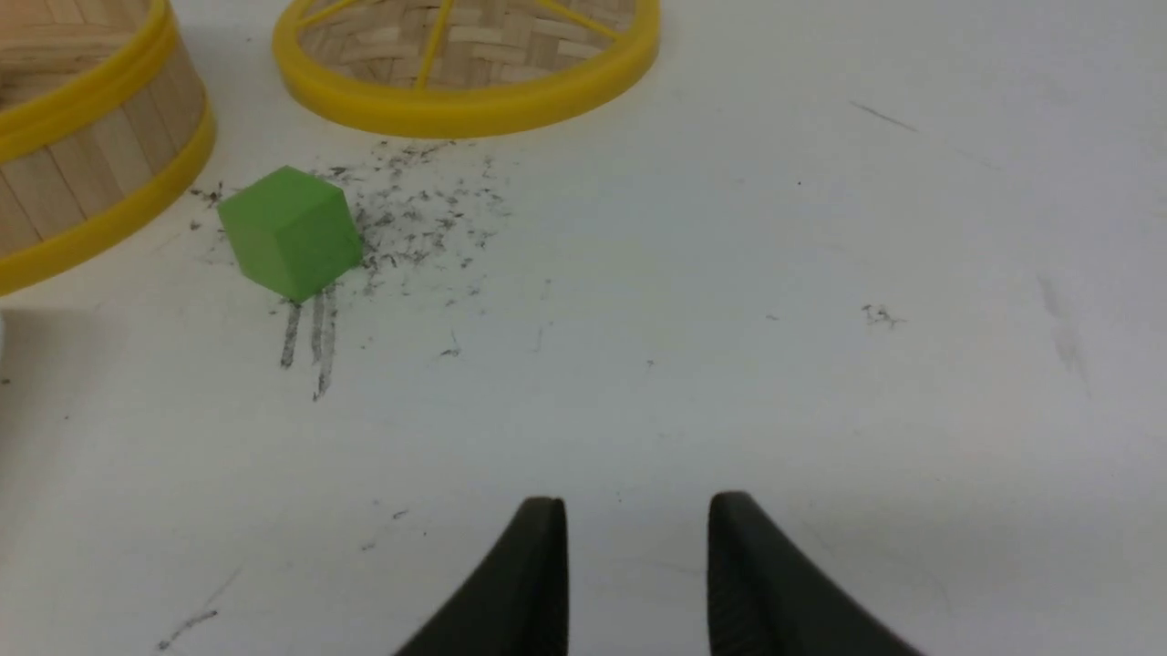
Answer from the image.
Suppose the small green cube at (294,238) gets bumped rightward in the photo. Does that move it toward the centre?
Yes.

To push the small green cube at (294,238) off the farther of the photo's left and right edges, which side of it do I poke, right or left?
Left.

